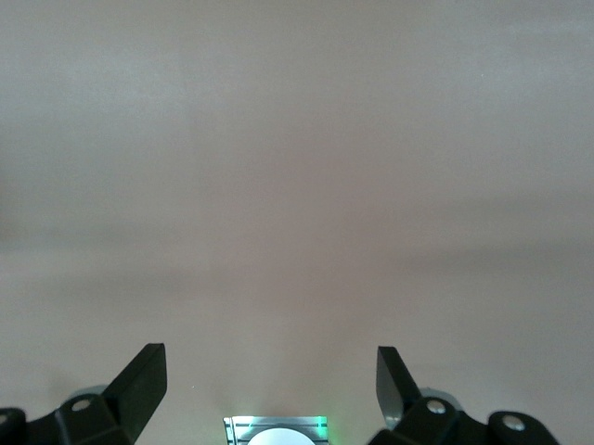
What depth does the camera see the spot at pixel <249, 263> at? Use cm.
58.8 cm
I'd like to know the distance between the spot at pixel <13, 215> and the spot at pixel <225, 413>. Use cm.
50.5 cm
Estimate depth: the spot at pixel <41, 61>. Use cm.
52.4 cm
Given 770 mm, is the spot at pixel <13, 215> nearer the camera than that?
yes
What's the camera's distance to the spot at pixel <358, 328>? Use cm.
60.9 cm
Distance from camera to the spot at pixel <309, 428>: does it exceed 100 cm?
no
